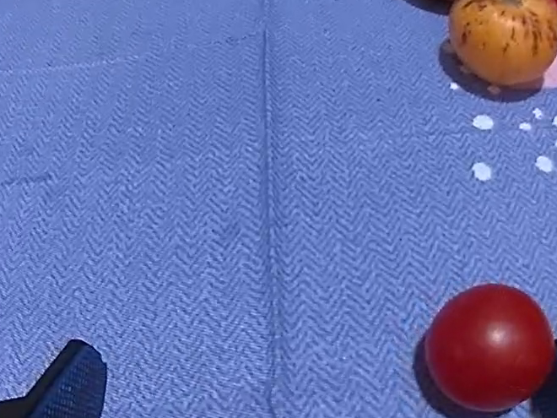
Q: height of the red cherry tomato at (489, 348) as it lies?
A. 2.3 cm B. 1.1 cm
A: A
